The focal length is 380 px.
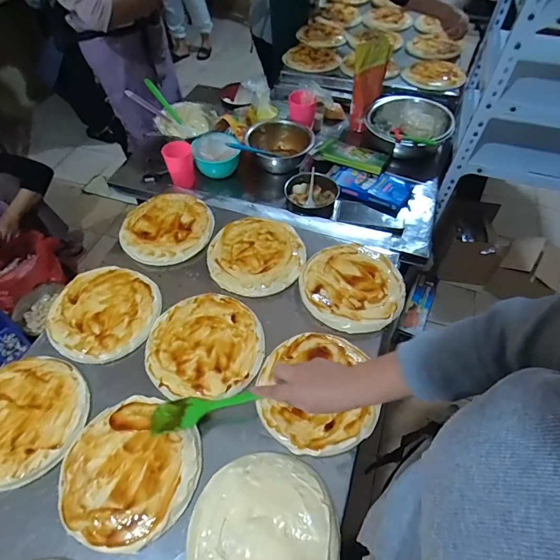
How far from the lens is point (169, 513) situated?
0.523 metres

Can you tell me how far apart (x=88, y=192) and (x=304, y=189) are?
1590 mm

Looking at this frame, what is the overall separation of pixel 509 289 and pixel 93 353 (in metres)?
1.654

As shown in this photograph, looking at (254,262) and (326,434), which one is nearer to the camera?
(326,434)

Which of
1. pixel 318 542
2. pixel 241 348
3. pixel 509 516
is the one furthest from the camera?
pixel 241 348

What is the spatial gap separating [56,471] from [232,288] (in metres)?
0.407

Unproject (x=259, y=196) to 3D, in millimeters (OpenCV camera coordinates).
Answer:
(-60, -250, 1128)

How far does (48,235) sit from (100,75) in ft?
2.534

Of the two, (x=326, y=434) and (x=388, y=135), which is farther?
(x=388, y=135)

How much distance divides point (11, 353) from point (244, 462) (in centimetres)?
141.6

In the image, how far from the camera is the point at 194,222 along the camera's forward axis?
83.3cm

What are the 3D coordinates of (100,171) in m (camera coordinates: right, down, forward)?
(-1.119, -0.678, 2.349)

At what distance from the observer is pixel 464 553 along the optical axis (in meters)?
0.215

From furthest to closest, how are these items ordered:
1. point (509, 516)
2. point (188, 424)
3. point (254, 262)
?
1. point (254, 262)
2. point (188, 424)
3. point (509, 516)

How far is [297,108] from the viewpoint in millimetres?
1100

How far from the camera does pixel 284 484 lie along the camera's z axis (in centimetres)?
53.2

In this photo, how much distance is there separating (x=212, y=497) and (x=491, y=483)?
418 millimetres

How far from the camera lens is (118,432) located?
1.892 feet

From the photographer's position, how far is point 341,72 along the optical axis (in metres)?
1.313

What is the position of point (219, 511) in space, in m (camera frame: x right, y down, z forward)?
(-0.083, 0.316, 0.514)

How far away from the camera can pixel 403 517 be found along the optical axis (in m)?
0.338

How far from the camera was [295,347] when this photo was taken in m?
0.664
